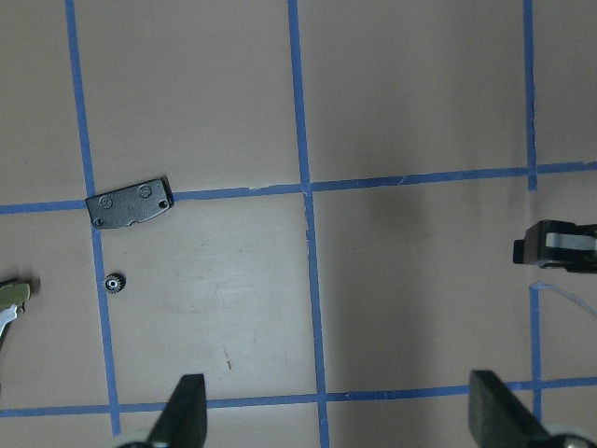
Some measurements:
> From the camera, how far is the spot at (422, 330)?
48.2 centimetres.
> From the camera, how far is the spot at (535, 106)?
45.7 centimetres.
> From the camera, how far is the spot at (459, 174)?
46.6 centimetres.
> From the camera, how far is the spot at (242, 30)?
46.0 centimetres.
